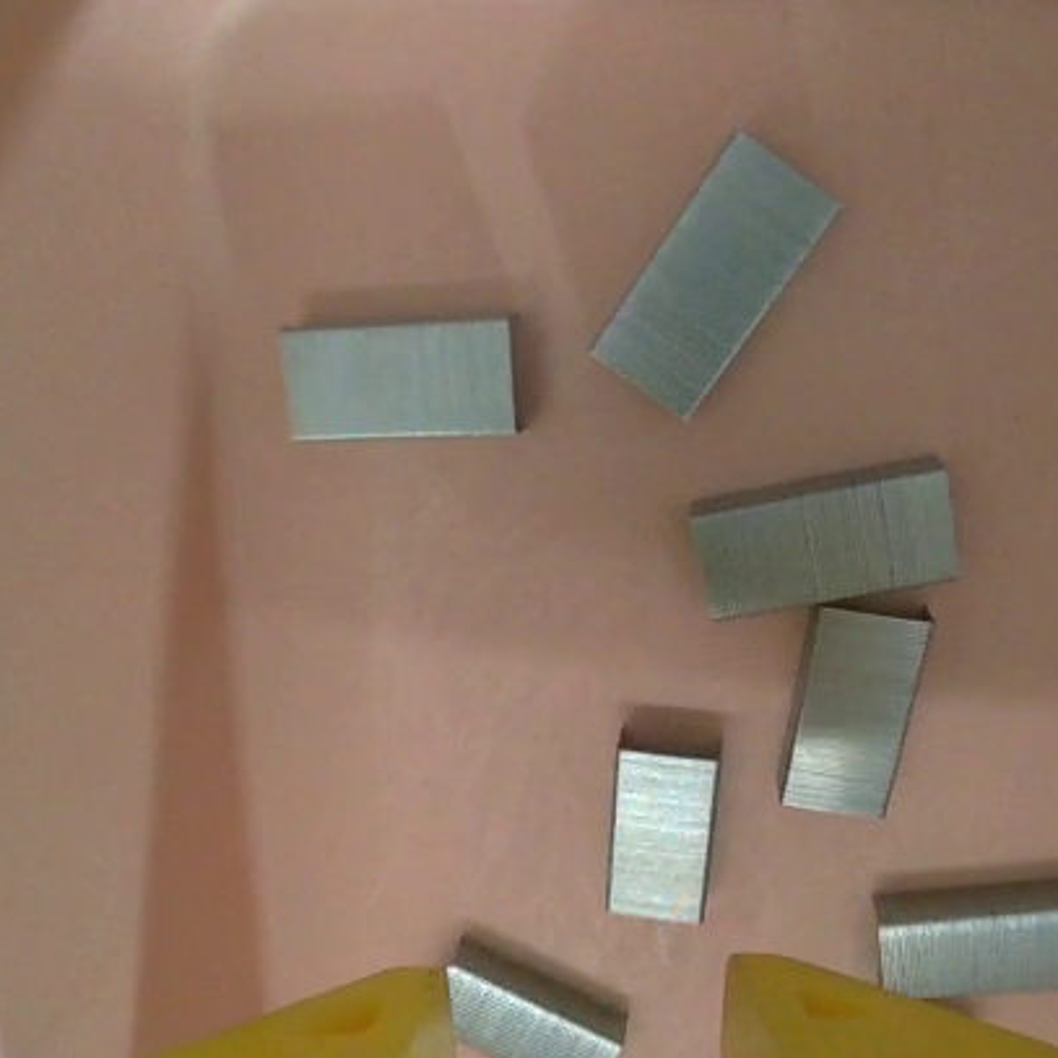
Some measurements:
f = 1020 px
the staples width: 1.4 cm
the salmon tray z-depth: 10.1 cm
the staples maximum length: 2.7 cm
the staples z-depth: 10.8 cm
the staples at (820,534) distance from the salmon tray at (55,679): 8.0 cm
